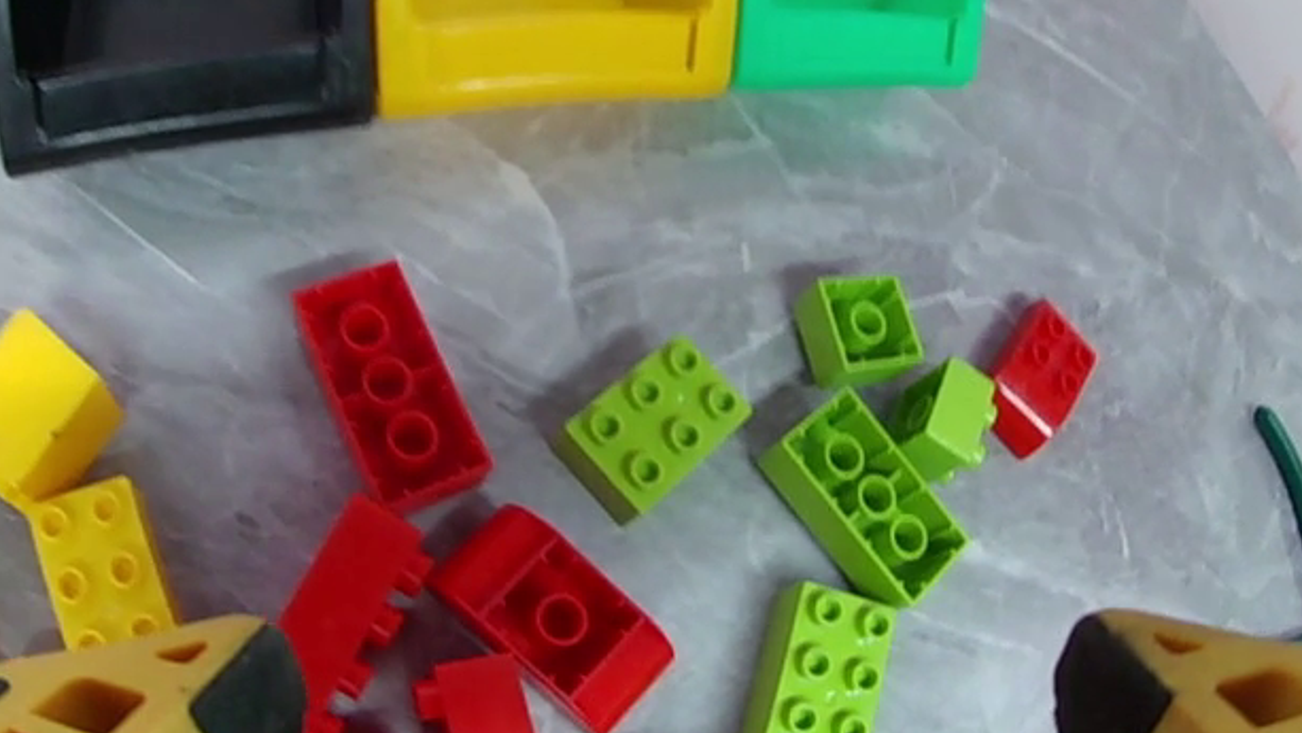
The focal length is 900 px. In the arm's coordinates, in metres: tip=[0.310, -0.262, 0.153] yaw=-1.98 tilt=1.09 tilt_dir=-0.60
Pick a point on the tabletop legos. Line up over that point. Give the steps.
Tabletop legos: at (857, 496)
Going straight down, the gripper lands at: (520, 707)
Gap right in the picture ≈ 0.097 m
Gap up in the picture ≈ 0.064 m
Picture right, in the arm's axes = (cos(yaw), sin(yaw)) = (cos(-1.98), sin(-1.98)) = (-0.398, -0.917)
Picture up, in the arm's axes = (-sin(yaw), cos(yaw)) = (0.917, -0.398)
Move = gap right · picture right + gap up · picture up = 0.097 · (-0.398, -0.917) + 0.064 · (0.917, -0.398) = (0.020, -0.114) m
Target = tip + move = (0.310, -0.262) + (0.020, -0.114) = (0.330, -0.376) m
Distance to move = √(0.020² + (-0.114)²) = 0.116 m
Already lined up (within 0.02 m)? 0.116 ≥ 0.02, so no
